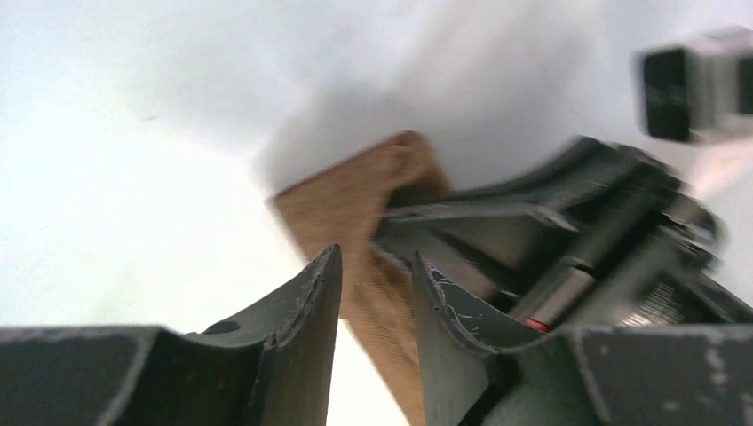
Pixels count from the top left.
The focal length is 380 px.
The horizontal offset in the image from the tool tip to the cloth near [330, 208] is 2.0cm to the left.
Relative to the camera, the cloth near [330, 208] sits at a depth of 17.6cm.
